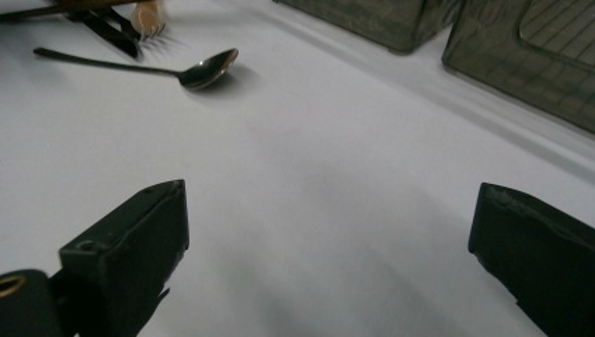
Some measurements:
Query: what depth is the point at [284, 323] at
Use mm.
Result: It's 113 millimeters away.
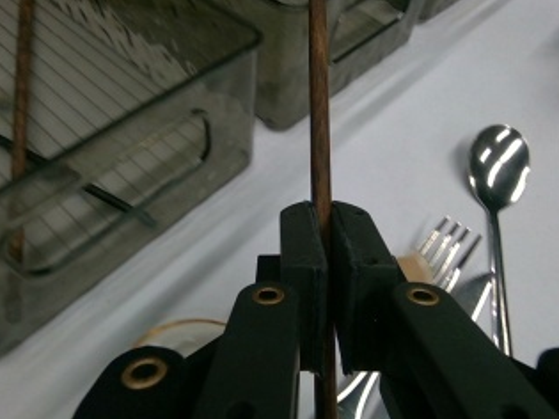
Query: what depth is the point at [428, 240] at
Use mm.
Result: It's 198 millimeters away.
